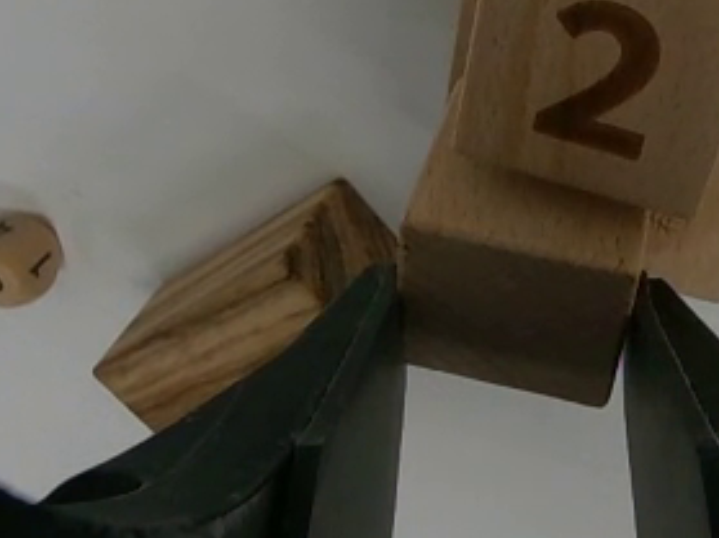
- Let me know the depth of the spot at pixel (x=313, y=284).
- 0.186 m
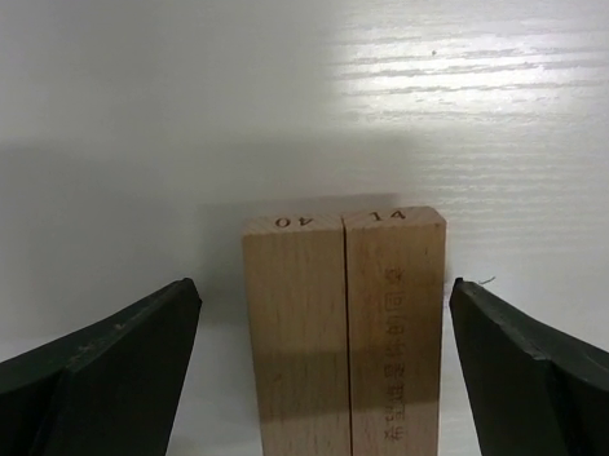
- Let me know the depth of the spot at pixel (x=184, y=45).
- 0.134 m
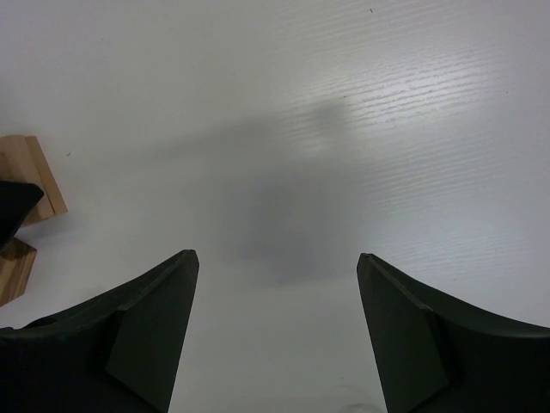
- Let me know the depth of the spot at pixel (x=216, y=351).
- 0.338 m
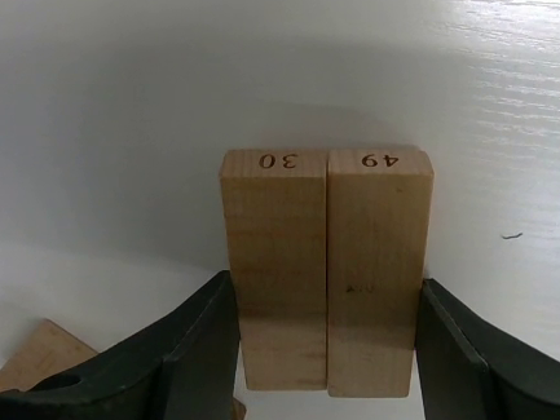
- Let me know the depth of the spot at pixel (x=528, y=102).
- 0.116 m
